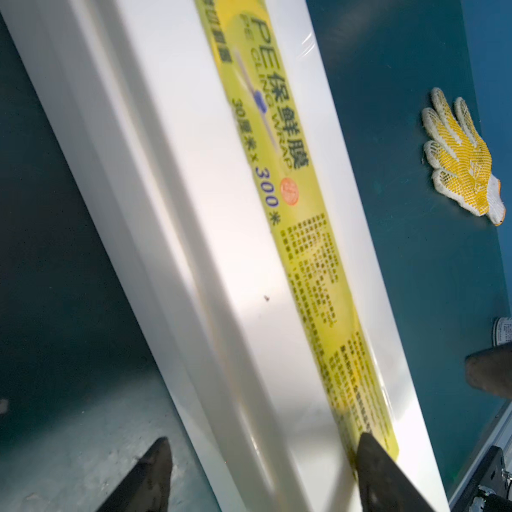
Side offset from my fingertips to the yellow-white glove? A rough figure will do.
right: 25 cm
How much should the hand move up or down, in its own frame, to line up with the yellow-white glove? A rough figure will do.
up: 5 cm
